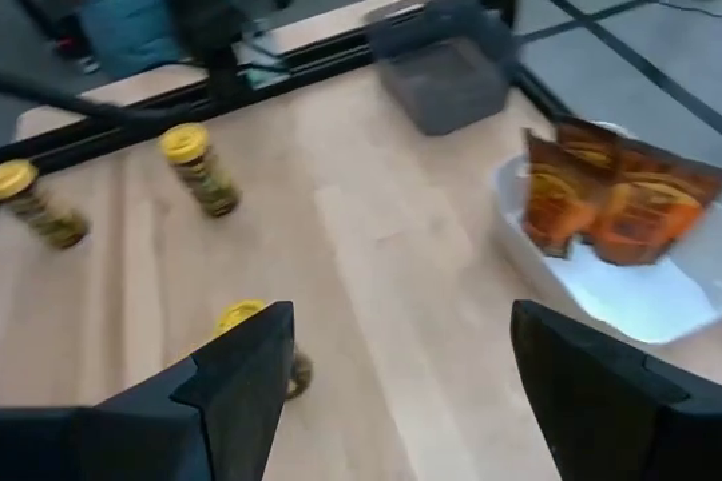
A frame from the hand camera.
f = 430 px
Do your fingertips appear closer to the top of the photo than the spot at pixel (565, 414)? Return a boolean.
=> True.
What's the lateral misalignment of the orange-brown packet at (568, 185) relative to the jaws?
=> That's 15.6 cm right.
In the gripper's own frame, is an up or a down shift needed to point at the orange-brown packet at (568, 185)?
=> Move down.
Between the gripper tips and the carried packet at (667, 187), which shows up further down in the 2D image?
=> The gripper tips are further down in the 2D image.
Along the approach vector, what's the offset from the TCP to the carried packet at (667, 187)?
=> Approx. 22.7 cm.
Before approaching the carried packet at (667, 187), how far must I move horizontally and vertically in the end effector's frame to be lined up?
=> Move the gripper 22.4 cm right and 2.1 cm down.
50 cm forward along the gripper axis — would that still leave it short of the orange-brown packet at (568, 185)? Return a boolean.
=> false
